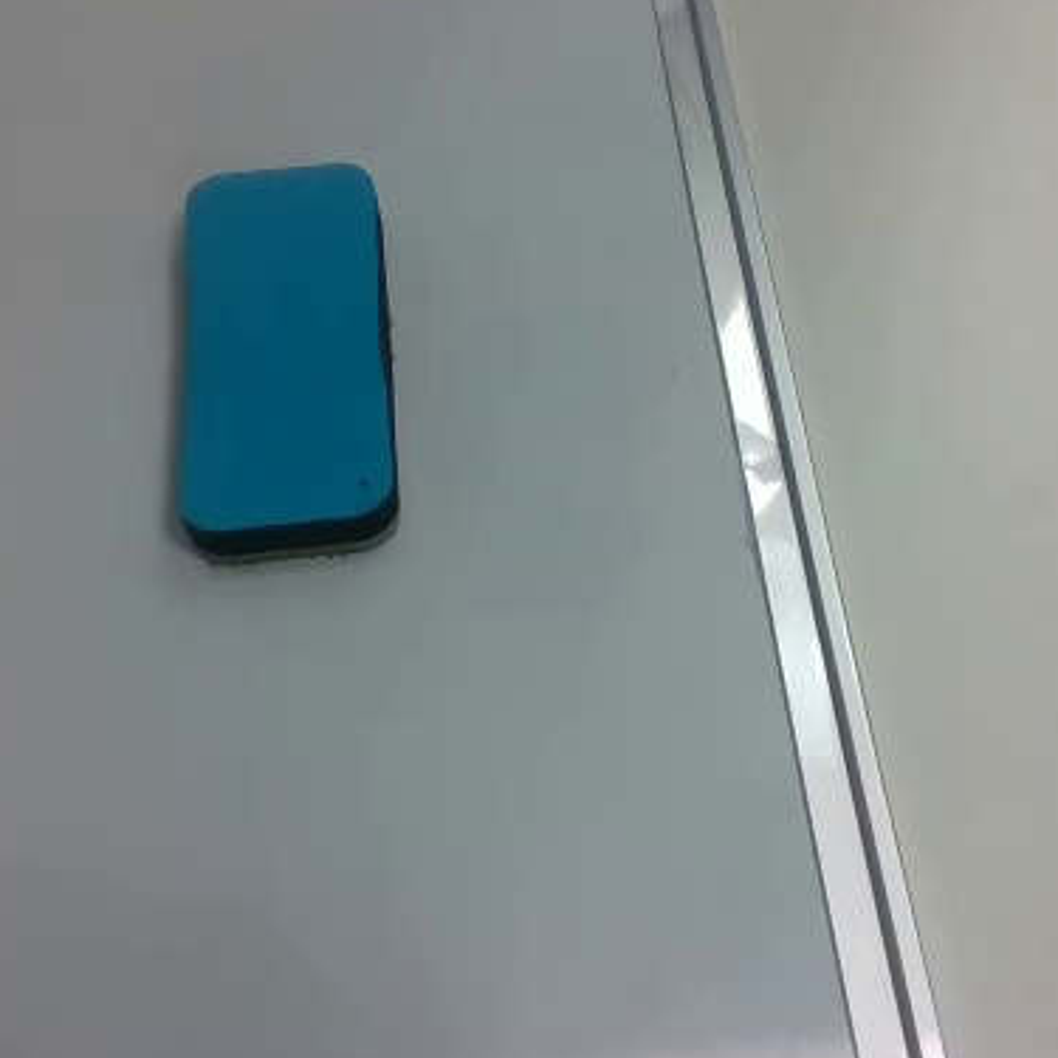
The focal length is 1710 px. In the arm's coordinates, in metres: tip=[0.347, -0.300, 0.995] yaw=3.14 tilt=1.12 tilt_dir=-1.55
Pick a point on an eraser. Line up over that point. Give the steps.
Eraser: pixel (283, 356)
Spot straight below the gripper: below the image
Error right in the image ≈ -0.070 m
Error up in the image ≈ 0.244 m
Image right, in the arm's axes = (cos(yaw), sin(yaw)) = (cos(3.14), sin(3.14)) = (-1.000, 0.002)
Image up, in the arm's axes = (-sin(yaw), cos(yaw)) = (-0.002, -1.000)
Move = error right × image right + error up × image up = -0.070 × (-1.000, 0.002) + 0.244 × (-0.002, -1.000) = (0.070, -0.244) m
New position = tip + move = (0.347, -0.300) + (0.070, -0.244) = (0.417, -0.544) m
Length of the move = √(0.070² + (-0.244)²) = 0.254 m
Lined up before moving (within 0.02 m)? 0.254 ≥ 0.02, so no
